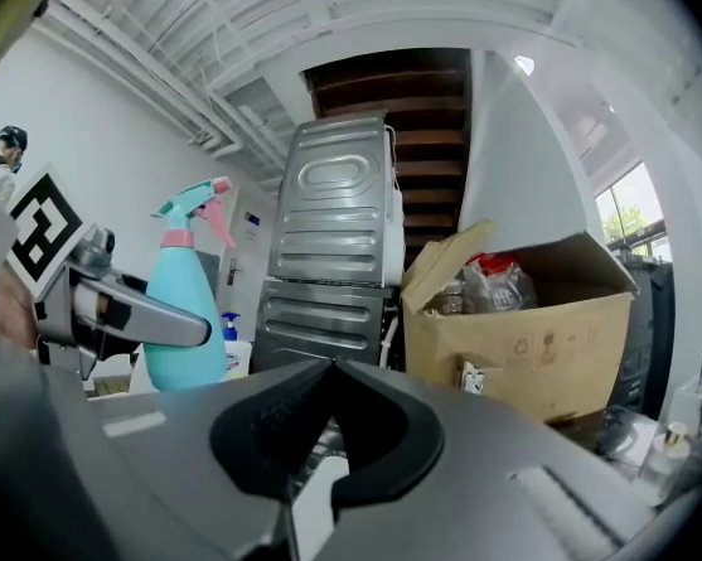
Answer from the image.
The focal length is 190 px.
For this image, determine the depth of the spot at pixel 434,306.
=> It's about 23.3 in away.
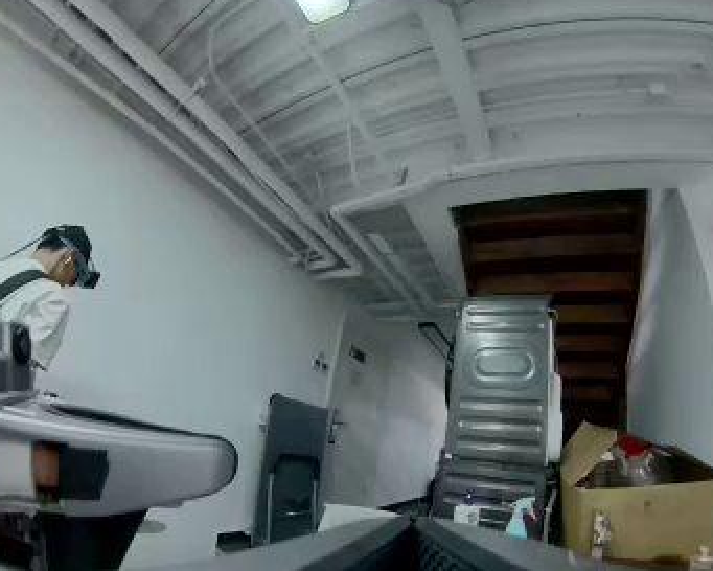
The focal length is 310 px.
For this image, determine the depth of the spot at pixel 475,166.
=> It's about 65.4 in away.
